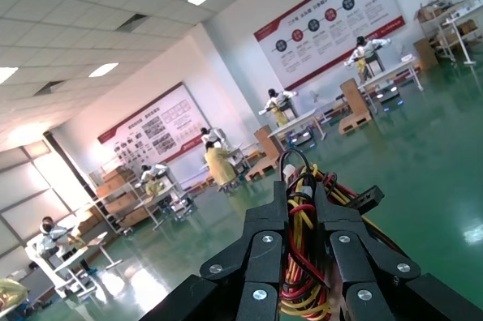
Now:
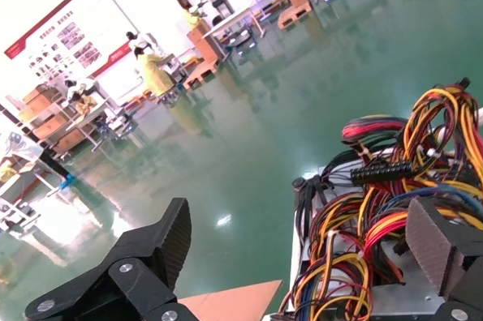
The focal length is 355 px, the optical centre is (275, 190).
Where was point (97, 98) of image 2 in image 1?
[166, 182]
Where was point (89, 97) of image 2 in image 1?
[159, 181]
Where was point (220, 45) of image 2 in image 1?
[282, 144]
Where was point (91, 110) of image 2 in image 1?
[159, 193]
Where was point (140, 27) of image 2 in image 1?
[213, 124]
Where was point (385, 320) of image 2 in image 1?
out of view
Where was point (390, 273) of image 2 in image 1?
out of view
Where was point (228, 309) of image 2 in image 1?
out of view
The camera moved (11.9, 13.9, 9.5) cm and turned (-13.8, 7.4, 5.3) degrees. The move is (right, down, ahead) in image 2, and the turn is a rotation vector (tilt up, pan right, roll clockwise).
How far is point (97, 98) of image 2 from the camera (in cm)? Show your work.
Same point in image 1: (166, 182)
Lens distortion: small
Without the rotation = (166, 182) rotated by (13.8, -7.4, -5.3) degrees = (104, 105)
Parallax in x = 104 - 97 = 7 px, too small to triangulate
Depth by eye ≈ 800.8 cm
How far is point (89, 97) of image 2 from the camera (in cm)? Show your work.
Same point in image 1: (159, 181)
Lens distortion: small
Without the rotation = (159, 181) rotated by (13.8, -7.4, -5.3) degrees = (96, 105)
Parallax in y = 105 - 97 = 8 px, too small to triangulate
Depth by eye ≈ 793.7 cm
